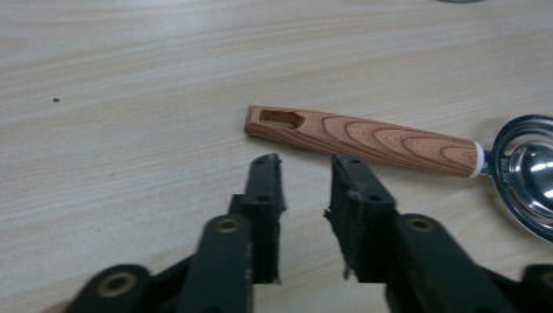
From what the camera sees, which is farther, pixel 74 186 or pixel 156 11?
pixel 156 11

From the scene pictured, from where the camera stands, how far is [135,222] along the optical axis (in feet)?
0.489

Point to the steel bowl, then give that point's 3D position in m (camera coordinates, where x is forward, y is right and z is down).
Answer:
[535, 177], at (0.179, 0.160, 0.013)

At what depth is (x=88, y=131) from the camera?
0.163 metres

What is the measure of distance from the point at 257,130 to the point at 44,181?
11.2 cm

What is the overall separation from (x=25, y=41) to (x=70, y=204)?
10.9 centimetres

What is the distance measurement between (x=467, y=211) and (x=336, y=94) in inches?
4.32

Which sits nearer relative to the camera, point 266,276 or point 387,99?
point 266,276

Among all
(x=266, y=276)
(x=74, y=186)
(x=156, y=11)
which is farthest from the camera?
(x=156, y=11)

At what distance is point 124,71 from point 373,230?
0.564ft

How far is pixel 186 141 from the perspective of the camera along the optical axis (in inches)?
6.71

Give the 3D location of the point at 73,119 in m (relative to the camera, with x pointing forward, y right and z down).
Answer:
(0.164, -0.113, -0.020)

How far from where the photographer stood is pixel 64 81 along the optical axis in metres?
0.172

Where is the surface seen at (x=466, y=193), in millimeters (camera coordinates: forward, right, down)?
(185, 121, 23)

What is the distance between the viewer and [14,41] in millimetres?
177

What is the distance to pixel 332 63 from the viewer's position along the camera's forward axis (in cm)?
20.6

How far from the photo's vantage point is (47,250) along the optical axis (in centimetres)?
13.9

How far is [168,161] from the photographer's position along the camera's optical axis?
0.540 feet
